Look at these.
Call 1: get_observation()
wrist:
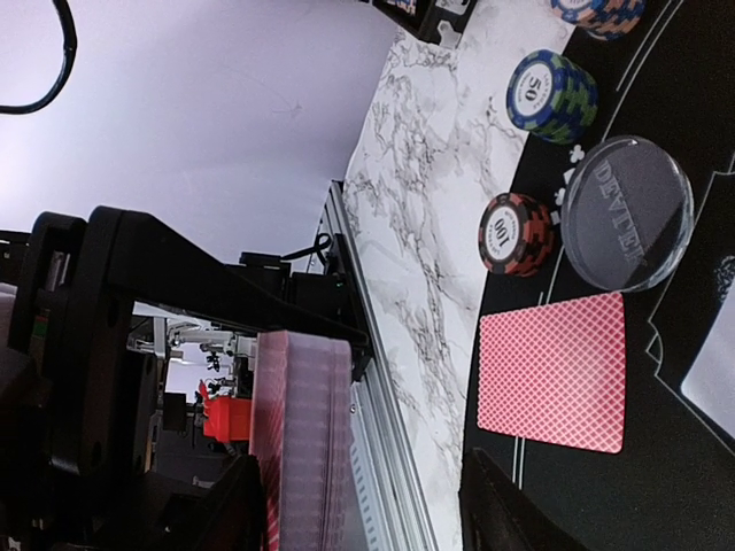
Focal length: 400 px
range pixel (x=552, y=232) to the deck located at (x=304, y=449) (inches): 6
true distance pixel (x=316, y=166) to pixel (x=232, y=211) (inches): 6
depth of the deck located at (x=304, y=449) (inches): 3
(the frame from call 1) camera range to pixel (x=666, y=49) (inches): 4
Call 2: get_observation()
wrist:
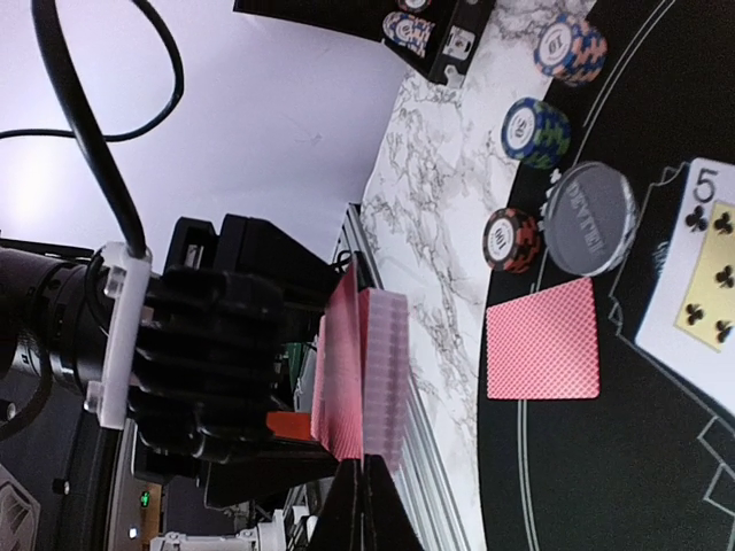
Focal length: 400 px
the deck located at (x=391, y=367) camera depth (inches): 5
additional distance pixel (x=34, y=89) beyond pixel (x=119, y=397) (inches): 15
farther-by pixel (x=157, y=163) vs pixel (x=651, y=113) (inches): 17
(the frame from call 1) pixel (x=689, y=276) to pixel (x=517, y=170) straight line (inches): 4
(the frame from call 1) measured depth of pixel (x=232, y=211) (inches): 25
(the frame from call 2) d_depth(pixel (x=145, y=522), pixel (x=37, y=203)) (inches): 140
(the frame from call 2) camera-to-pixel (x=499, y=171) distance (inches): 11
